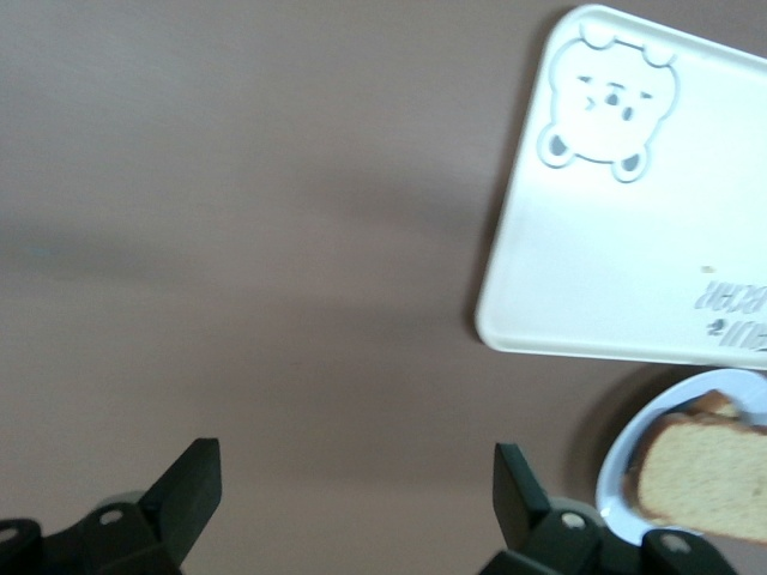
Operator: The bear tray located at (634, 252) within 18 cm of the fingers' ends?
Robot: No
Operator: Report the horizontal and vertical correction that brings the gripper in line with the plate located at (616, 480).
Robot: Right: 23.6 cm / down: 14.9 cm
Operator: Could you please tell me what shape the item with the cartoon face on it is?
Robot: It is a rectangle with rounded corners.
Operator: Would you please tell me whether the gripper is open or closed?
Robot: The gripper is open, with a wide gap between its two black fingers.
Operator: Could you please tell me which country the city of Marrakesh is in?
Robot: Marrakesh is in Morocco.
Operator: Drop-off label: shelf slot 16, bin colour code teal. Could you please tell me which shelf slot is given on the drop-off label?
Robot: The label gives shelf slot 16.
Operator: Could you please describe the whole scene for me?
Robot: A white tray with a cartoon bear face and some lettering lies on a plain brownish-grey surface, at the upper right. Below it is a round, pale plate holding bread, partly cut off by the edge of the photo. Two black gripper fingers reach in from the bottom.
